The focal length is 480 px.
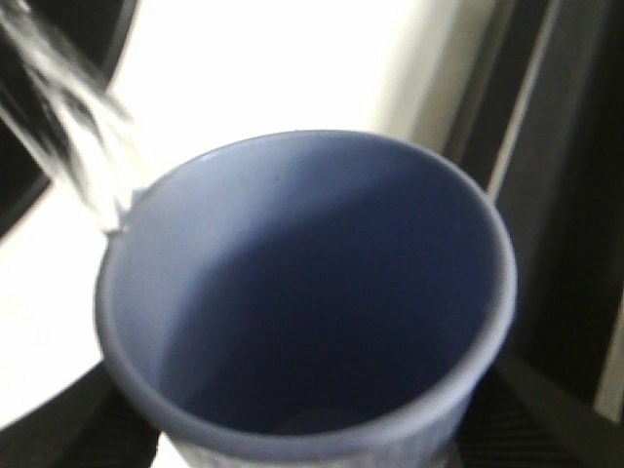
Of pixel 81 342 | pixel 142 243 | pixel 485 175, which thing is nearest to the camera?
pixel 142 243

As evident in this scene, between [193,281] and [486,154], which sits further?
[486,154]

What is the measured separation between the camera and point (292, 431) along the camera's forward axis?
15.4 centimetres

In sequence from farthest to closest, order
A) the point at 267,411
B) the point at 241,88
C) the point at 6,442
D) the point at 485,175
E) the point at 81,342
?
the point at 241,88
the point at 81,342
the point at 485,175
the point at 267,411
the point at 6,442

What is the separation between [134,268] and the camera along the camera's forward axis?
0.096 meters

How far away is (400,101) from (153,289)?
1.011 ft

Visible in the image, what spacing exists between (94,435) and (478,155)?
283 mm

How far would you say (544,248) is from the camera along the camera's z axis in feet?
1.101

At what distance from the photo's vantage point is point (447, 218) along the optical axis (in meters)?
0.103

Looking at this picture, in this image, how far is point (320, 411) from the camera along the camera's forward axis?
0.518 ft

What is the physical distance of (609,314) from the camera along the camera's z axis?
1.030 ft

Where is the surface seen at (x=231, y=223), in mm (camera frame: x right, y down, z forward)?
(-21, 0, 118)

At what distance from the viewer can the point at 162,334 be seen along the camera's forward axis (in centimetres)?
10.5

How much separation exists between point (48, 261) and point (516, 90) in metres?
0.340

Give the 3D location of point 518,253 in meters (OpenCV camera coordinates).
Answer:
(0.136, 0.020, 0.323)

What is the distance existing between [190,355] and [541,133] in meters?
0.302

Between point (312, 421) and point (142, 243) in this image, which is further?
point (312, 421)

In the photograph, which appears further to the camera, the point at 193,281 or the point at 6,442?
the point at 193,281

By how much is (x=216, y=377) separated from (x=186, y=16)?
32.3cm

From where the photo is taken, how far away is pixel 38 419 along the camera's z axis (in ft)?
0.242

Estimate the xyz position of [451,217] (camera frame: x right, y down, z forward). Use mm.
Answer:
(29, -1, 101)

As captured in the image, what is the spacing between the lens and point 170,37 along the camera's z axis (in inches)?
14.46

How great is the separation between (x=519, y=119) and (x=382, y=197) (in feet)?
0.787
